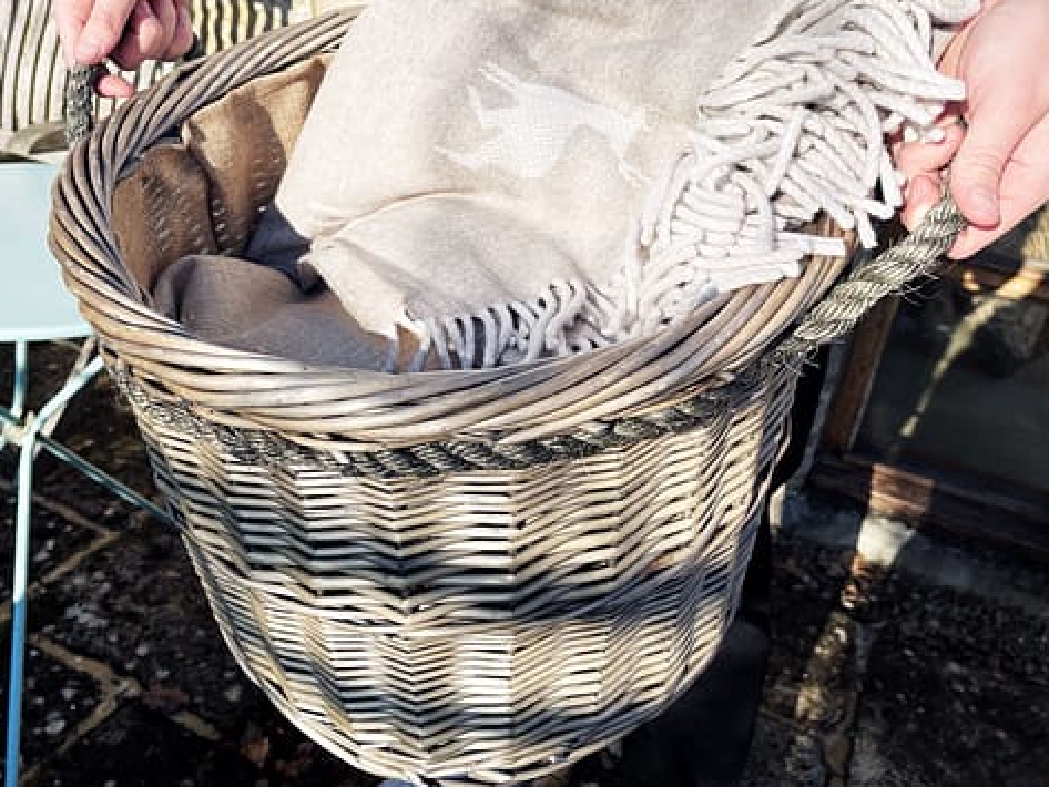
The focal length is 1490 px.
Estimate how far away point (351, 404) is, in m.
0.792
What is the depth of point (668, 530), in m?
0.923
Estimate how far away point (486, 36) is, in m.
1.137
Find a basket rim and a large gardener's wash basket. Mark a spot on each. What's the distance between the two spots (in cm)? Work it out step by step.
Basket rim: at (382, 393), depth ~ 79.3 cm
Large gardener's wash basket: at (444, 477), depth ~ 82.9 cm
Offset in the image plane ~ 5.8 cm
Depth offset = 82.9 - 79.3 = 3.6 cm
Total distance = sqrt(offset in the image plane**2 + depth offset**2) = sqrt(5.8**2 + 3.6**2) = 6.8 cm
